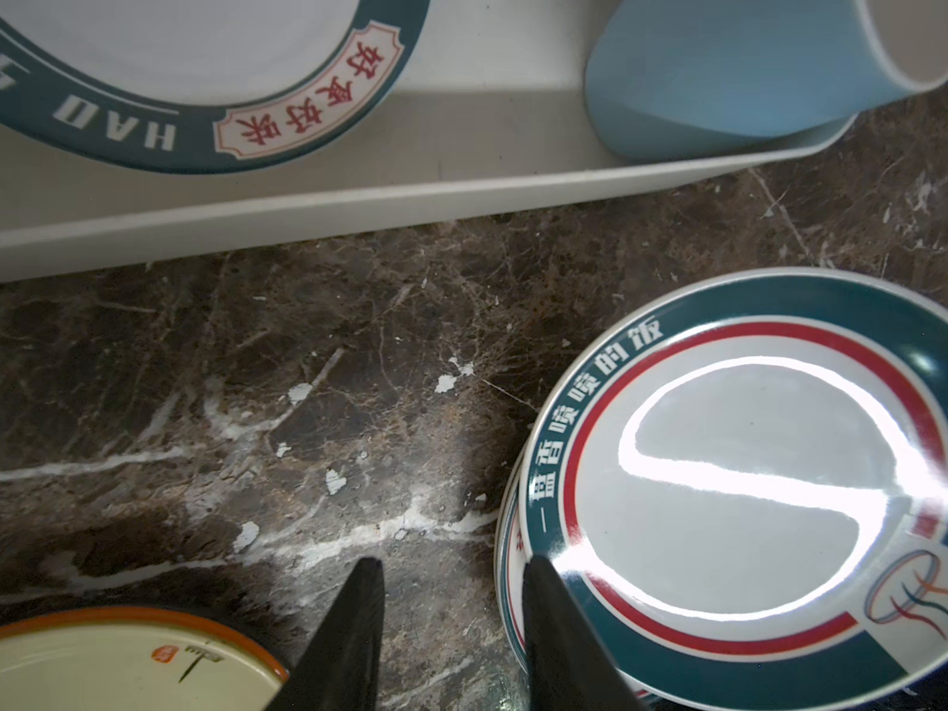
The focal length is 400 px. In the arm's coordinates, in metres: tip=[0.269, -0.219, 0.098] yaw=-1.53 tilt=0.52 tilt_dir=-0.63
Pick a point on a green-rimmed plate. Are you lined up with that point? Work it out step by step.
Green-rimmed plate: pixel (750, 479)
Going straight down, the gripper lands at: (379, 464)
Gap right in the image ≈ 0.155 m
Gap up in the image ≈ -0.006 m
Image right, in the arm's axes = (cos(yaw), sin(yaw)) = (cos(-1.53), sin(-1.53)) = (0.041, -0.999)
Image up, in the arm's axes = (-sin(yaw), cos(yaw)) = (0.999, 0.041)
Move = gap right × image right + gap up × image up = 0.155 × (0.041, -0.999) + (-0.006) × (0.999, 0.041) = (0.000, -0.155) m
New position = tip + move = (0.269, -0.219) + (0.000, -0.155) = (0.269, -0.374) m
Distance to move = √(0.000² + (-0.155)²) = 0.155 m
Lined up (within 0.02 m)? 0.155 ≥ 0.02, so no
